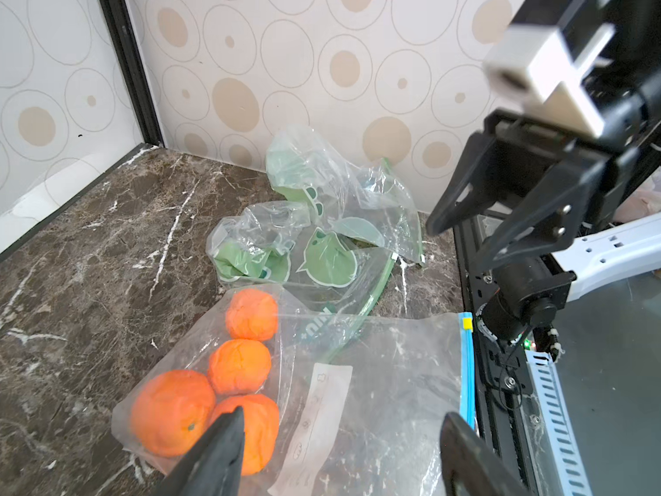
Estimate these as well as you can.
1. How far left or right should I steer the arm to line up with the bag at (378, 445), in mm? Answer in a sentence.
The horizontal offset in the image from the tool tip to the bag at (378, 445) is 48 mm to the right.
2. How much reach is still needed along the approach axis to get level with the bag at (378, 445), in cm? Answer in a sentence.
The forward distance from the fingertips along the gripper's axis to the bag at (378, 445) is 15.9 cm.
